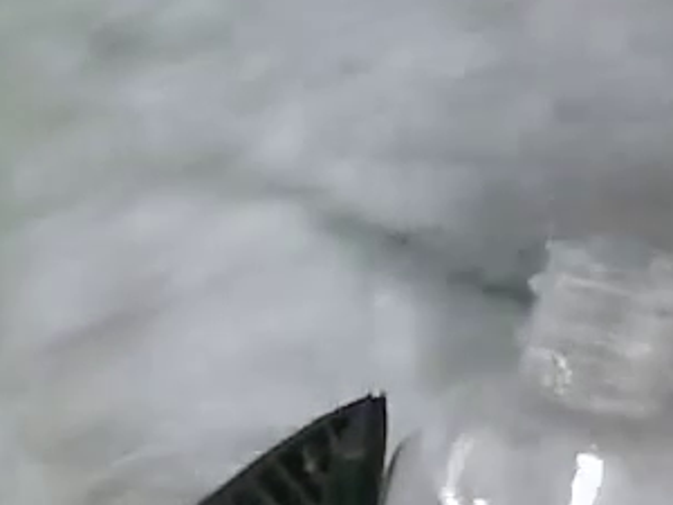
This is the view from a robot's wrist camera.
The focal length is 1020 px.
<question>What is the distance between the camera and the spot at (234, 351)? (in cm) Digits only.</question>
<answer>15.8</answer>
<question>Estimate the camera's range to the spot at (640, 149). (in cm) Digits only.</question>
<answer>13.3</answer>
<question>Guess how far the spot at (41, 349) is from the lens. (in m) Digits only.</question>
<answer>0.167</answer>
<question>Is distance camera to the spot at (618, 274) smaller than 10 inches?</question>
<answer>Yes.</answer>
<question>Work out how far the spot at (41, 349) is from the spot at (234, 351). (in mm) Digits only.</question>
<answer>32</answer>
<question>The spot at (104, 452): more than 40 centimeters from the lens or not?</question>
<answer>No.</answer>
